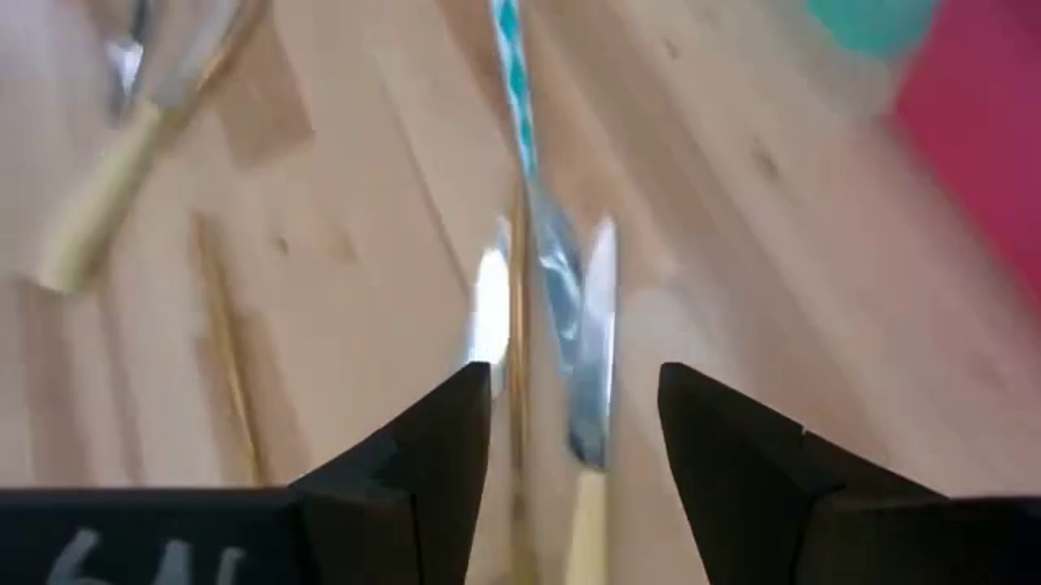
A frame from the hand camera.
Could you tell me the width of the pale yellow handle located at (x=88, y=220)? Use m. Format: JSON
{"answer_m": 0.025}
What's the z-distance of the pale yellow handle located at (x=88, y=220) from the camera? Use m. Format: JSON
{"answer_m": 0.267}
Length of the pale yellow handle located at (x=88, y=220) (longest side)? Use m. Format: JSON
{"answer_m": 0.108}
what is distance between the silver blade located at (x=591, y=381) and the pale yellow handle located at (x=88, y=220)
Use m. Format: JSON
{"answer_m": 0.267}
